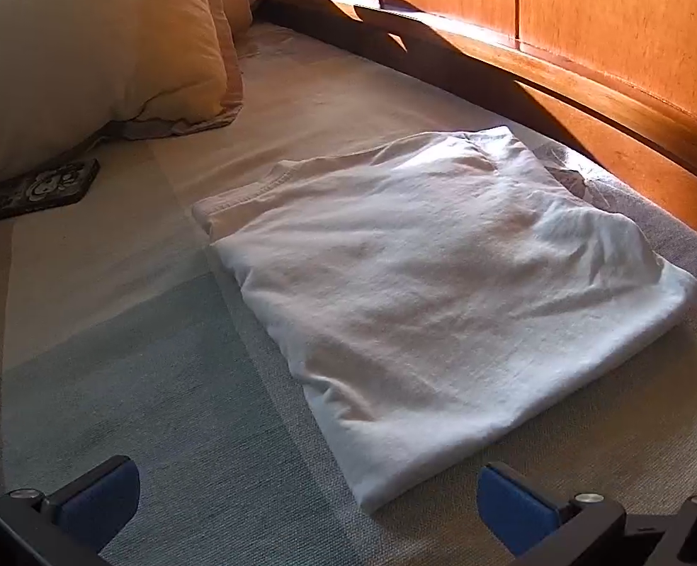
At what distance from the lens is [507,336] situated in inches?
10.78

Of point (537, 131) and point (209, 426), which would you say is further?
point (537, 131)

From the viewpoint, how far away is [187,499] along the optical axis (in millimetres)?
233

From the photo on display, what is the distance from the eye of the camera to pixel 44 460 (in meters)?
0.26

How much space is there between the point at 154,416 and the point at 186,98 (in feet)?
1.37

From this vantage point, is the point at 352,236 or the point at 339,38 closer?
the point at 352,236

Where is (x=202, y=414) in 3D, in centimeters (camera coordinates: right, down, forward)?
(-7.8, 7.0, 27.1)

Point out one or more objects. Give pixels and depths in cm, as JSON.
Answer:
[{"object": "white garment", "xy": [440, 295], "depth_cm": 29.5}]

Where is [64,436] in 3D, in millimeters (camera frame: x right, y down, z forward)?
(-167, 88, 269)

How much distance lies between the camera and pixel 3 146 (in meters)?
0.52

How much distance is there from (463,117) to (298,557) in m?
0.44

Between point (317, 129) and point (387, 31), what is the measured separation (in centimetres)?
23.2

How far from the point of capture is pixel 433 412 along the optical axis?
9.67 inches

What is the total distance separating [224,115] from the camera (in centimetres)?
57.9

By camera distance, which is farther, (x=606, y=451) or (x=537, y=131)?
(x=537, y=131)

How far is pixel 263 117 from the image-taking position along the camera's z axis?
1.847 feet

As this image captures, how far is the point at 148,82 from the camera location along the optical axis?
54.5 cm

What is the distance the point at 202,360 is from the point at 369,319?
0.10 metres
